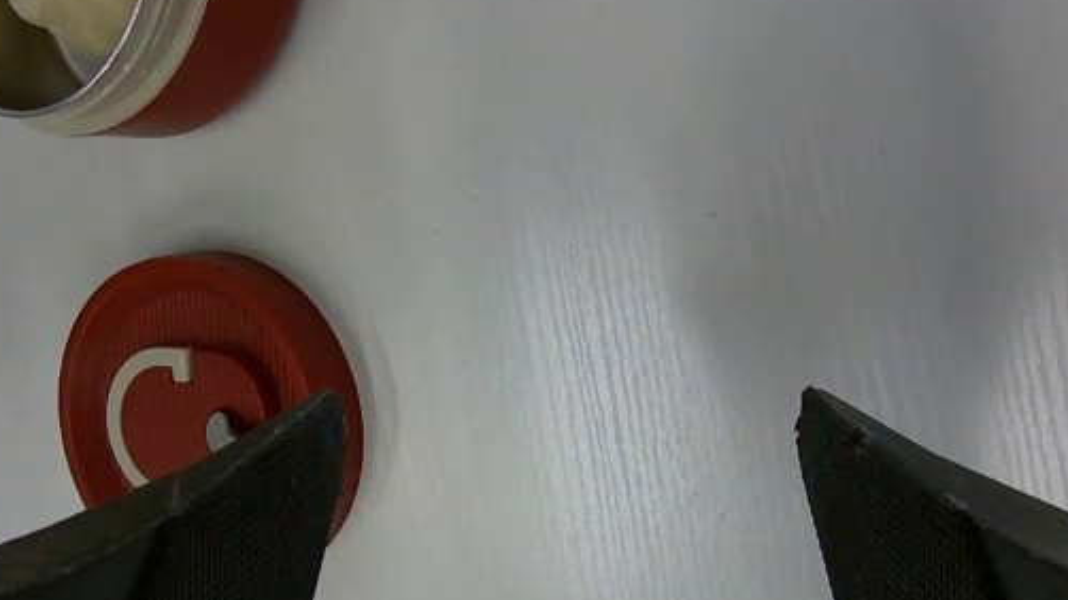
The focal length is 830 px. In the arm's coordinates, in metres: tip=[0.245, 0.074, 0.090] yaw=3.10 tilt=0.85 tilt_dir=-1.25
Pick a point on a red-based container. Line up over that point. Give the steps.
Red-based container: at (213, 13)
Spot straight below the gripper: (683, 346)
Gap right in the picture ≈ -0.121 m
Gap up in the picture ≈ 0.091 m
Picture right, in the arm's axes = (cos(yaw), sin(yaw)) = (cos(3.10), sin(3.10)) = (-0.999, 0.042)
Picture up, in the arm's axes = (-sin(yaw), cos(yaw)) = (-0.042, -0.999)
Move = gap right × picture right + gap up × picture up = -0.121 × (-0.999, 0.042) + 0.091 × (-0.042, -0.999) = (0.117, -0.096) m
New position = tip + move = (0.245, 0.074) + (0.117, -0.096) = (0.362, -0.022) m
Length of the move = √(0.117² + (-0.096)²) = 0.151 m
Lined up already (within 0.02 m)? 0.151 ≥ 0.02, so no
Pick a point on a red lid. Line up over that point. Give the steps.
Red lid: at (190, 350)
Spot straight below the gripper: (683, 346)
Gap right in the picture ≈ -0.160 m
Gap up in the picture ≈ -0.007 m
Picture right, in the arm's axes = (cos(yaw), sin(yaw)) = (cos(3.10), sin(3.10)) = (-0.999, 0.042)
Picture up, in the arm's axes = (-sin(yaw), cos(yaw)) = (-0.042, -0.999)
Move = gap right × picture right + gap up × picture up = -0.160 × (-0.999, 0.042) + (-0.007) × (-0.042, -0.999) = (0.160, 0.000) m
New position = tip + move = (0.245, 0.074) + (0.160, 0.000) = (0.405, 0.074) m
Length of the move = √(0.160² + 0.000²) = 0.160 m
Lined up already (within 0.02 m)? 0.160 ≥ 0.02, so no
